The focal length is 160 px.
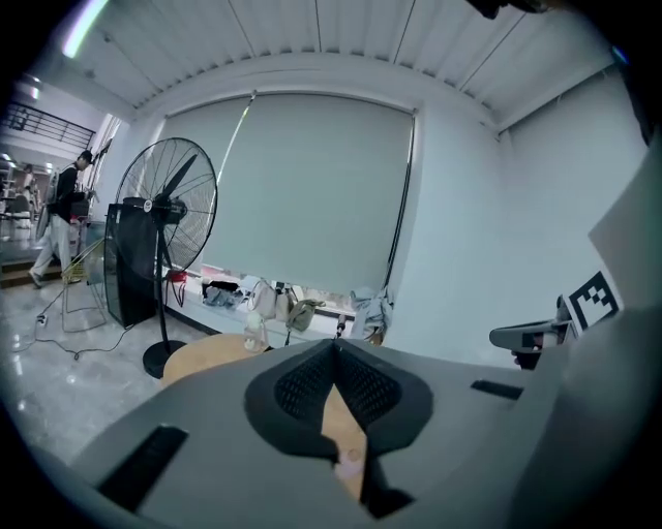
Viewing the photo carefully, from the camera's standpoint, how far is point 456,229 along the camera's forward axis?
3.344 feet

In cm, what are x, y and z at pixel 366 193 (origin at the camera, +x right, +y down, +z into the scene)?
(28.4, -59.7, 121.9)

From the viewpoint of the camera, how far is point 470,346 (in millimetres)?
1124

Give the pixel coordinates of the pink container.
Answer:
[351, 468]

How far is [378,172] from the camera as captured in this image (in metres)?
1.20

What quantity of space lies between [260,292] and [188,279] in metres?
0.94

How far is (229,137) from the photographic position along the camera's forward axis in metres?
1.13

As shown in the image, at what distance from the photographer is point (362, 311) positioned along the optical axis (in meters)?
1.04

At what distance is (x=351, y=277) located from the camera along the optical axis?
130.8cm

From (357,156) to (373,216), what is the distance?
549mm

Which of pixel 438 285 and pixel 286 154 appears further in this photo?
pixel 286 154

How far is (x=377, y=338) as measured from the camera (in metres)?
1.05

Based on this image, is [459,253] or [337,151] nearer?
[459,253]

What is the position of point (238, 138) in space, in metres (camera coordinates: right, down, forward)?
(-0.912, -1.230, 1.134)

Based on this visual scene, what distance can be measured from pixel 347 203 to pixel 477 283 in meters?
1.33

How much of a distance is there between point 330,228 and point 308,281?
47.6 centimetres

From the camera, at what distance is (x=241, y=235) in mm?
1242
